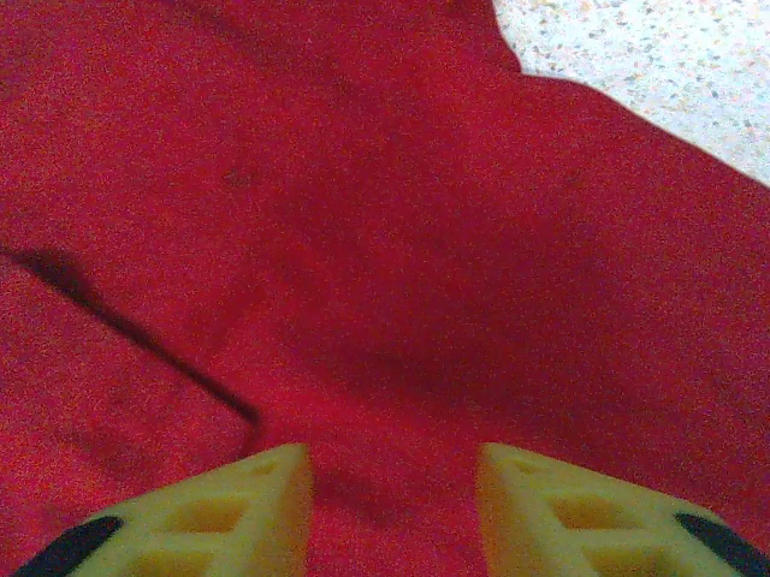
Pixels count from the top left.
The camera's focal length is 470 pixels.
Q1. fingertips to the cloth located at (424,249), full move in tool frame pls
[cm]
A1. right: 1.0; up: 1.7; forward: 7.7

